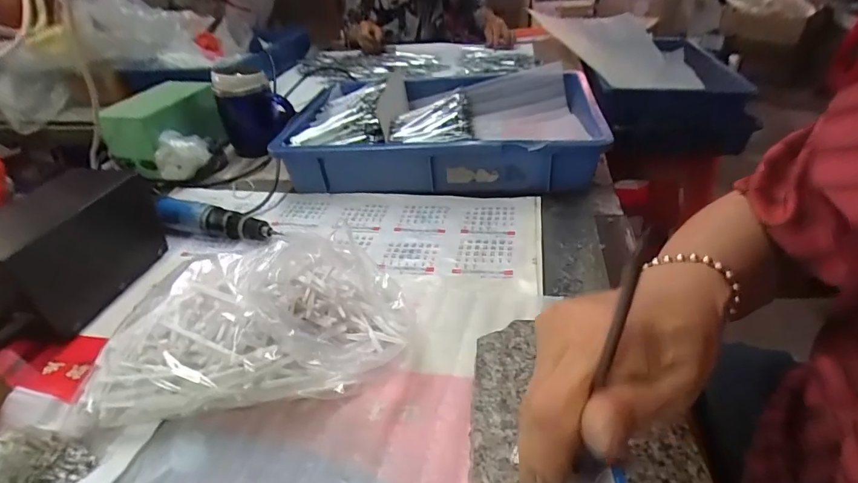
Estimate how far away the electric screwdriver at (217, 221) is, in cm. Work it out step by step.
Edges: (156, 210), (278, 232)
True span across the line of sight ≈ 15.2 cm
Span in pixels = √((278 - 156)² + (232 - 210)²) = 124 px
Focal length ≈ 440 px
Distance = focal length · true span / span in pixels = 440 · 15.2 / 124 = 53.9 cm
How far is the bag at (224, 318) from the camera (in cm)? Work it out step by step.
Edges: (96, 362), (411, 318)
True span across the line of sight ≈ 25.9 cm
Span in pixels = √((411 - 96)² + (362 - 318)²) = 318 px
Distance = focal length · true span / span in pixels = 440 · 25.9 / 318 = 35.8 cm
